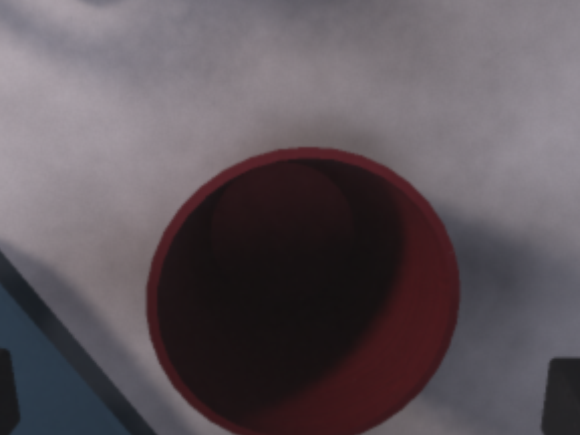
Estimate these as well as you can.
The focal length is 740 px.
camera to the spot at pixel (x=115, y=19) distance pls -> About 280 mm
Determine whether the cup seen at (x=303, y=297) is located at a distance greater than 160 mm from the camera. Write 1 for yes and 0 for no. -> 1
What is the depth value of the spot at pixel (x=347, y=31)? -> About 288 mm
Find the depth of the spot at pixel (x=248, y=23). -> About 285 mm
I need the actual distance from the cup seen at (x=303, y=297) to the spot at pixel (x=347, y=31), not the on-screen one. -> About 107 mm
